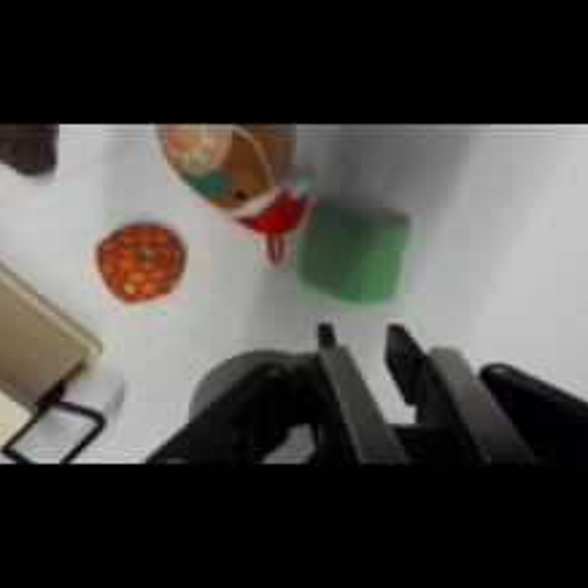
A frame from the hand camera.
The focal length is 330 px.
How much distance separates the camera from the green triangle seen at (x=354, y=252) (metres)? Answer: 0.283
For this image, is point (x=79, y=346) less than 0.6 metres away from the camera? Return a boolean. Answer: true
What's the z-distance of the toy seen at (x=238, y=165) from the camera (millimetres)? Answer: 227
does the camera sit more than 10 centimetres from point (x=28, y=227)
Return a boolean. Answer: true
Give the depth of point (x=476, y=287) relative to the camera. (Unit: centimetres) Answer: 34.1
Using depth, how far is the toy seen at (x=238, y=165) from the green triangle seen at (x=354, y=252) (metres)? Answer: 0.119
